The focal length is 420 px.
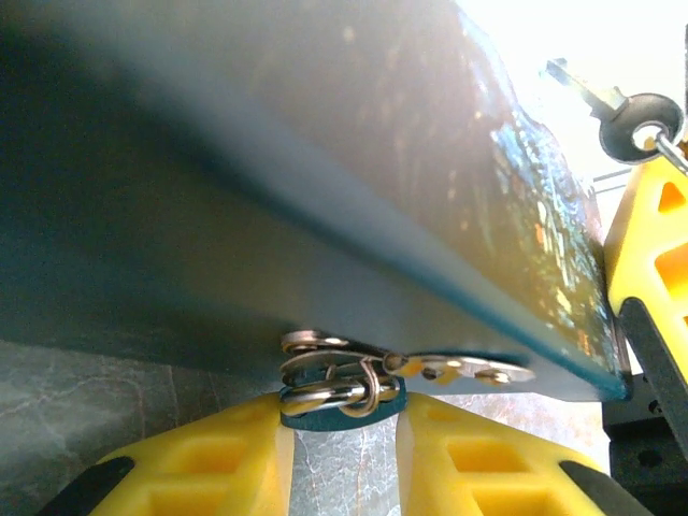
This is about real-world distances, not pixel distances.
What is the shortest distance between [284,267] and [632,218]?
0.080 metres

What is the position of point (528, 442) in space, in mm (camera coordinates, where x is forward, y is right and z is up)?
(69, 31, -30)

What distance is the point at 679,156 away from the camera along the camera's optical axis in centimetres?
8.2

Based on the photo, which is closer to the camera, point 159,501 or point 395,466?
point 159,501

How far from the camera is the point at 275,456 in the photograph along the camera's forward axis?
0.234ft

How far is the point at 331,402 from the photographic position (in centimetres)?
7.8

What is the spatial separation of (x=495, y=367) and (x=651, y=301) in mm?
40

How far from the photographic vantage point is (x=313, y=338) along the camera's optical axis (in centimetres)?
7.1

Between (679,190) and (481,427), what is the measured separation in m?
0.063

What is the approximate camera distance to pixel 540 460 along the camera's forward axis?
6.4 centimetres

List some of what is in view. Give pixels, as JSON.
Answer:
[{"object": "short bead chain", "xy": [457, 373]}, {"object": "key", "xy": [602, 99]}]

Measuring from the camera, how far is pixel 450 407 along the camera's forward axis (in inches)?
3.26

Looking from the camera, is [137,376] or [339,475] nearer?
[137,376]

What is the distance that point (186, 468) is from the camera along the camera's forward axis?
70 millimetres

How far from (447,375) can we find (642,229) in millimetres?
52

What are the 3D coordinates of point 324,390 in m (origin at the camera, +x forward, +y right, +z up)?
(0.077, -0.003, -0.024)

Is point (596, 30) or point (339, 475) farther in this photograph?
point (596, 30)

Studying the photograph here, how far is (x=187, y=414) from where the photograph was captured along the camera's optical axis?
90mm
